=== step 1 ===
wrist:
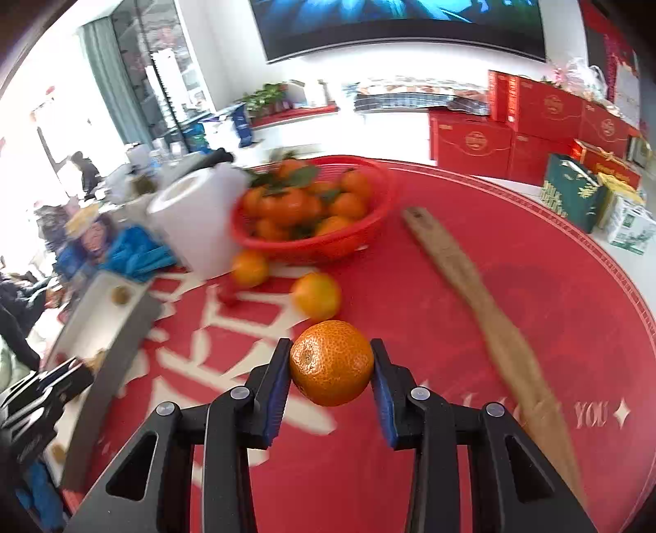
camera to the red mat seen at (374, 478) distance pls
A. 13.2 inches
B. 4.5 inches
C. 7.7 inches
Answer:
B. 4.5 inches
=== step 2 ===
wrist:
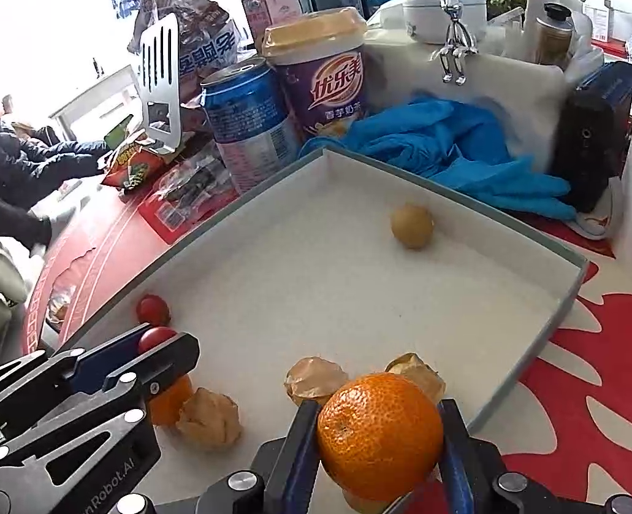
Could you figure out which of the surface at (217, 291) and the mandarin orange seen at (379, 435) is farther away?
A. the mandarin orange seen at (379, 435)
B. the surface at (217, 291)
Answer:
B. the surface at (217, 291)
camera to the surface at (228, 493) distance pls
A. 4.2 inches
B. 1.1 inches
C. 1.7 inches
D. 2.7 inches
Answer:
D. 2.7 inches
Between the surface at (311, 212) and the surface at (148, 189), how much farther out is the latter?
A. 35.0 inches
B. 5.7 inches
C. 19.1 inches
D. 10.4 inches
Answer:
B. 5.7 inches
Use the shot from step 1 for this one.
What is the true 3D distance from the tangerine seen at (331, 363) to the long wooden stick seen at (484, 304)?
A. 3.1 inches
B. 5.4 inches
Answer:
B. 5.4 inches
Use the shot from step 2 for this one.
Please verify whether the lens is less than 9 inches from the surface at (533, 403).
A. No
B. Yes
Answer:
B. Yes
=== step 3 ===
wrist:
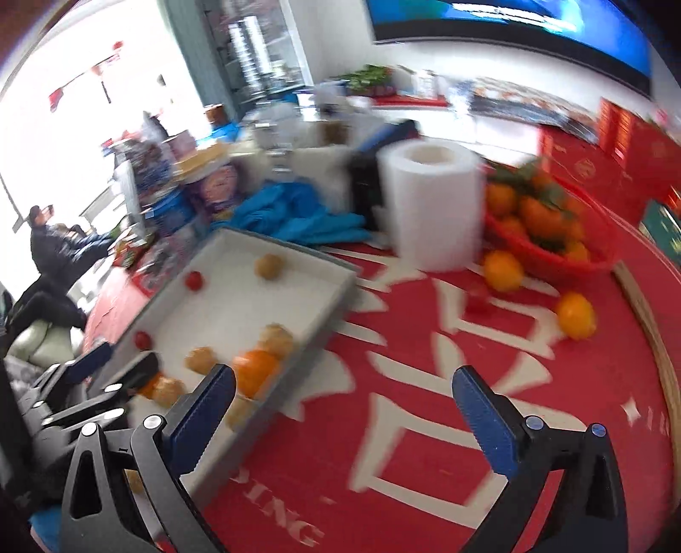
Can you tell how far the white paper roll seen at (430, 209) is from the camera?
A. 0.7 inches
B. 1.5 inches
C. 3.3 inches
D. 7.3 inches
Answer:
D. 7.3 inches
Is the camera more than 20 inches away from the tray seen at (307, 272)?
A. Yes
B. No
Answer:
B. No
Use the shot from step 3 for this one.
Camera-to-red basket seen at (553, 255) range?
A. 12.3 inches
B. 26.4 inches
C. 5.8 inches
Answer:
C. 5.8 inches
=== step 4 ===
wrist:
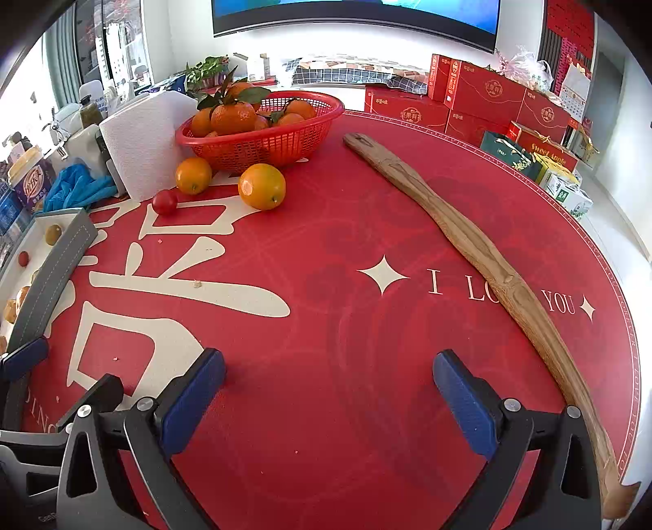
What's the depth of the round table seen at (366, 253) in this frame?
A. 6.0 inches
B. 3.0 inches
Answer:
A. 6.0 inches
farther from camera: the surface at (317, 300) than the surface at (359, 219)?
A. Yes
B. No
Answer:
B. No
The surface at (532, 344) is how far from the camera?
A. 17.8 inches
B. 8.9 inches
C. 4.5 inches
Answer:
C. 4.5 inches
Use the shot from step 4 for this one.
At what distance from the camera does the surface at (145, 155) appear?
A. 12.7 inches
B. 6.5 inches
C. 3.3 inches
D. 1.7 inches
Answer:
B. 6.5 inches
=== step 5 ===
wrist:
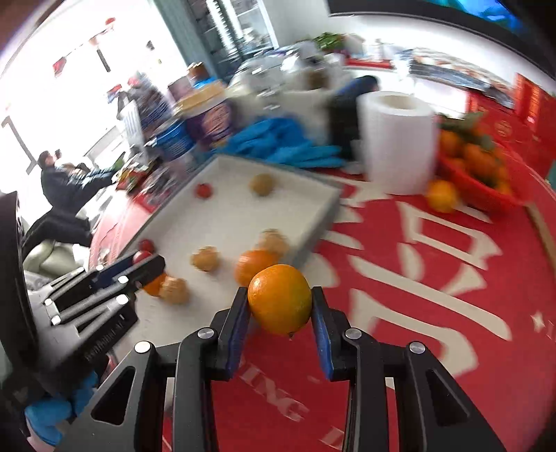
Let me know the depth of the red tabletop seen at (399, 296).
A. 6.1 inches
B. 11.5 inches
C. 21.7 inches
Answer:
A. 6.1 inches
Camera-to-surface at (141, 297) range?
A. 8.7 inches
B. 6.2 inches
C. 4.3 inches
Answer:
A. 8.7 inches
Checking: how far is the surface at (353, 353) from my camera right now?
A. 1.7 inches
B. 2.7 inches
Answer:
B. 2.7 inches
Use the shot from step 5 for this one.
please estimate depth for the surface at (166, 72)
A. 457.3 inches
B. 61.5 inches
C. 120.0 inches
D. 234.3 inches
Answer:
B. 61.5 inches
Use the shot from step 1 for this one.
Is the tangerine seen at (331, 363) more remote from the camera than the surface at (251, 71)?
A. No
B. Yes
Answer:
A. No
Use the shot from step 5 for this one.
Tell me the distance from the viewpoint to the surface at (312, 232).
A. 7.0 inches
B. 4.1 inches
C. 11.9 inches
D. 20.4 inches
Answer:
A. 7.0 inches
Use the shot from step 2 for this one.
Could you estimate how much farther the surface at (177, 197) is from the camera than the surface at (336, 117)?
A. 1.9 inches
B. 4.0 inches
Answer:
A. 1.9 inches
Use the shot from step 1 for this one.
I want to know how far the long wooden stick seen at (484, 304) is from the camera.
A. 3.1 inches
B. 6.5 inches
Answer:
B. 6.5 inches
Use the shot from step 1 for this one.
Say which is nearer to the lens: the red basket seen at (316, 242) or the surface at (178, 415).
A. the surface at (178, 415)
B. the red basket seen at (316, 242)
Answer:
A. the surface at (178, 415)
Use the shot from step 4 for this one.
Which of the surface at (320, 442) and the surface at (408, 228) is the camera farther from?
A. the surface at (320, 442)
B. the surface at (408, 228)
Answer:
B. the surface at (408, 228)
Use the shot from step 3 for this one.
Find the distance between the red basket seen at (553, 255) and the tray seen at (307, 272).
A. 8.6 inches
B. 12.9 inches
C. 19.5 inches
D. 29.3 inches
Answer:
A. 8.6 inches
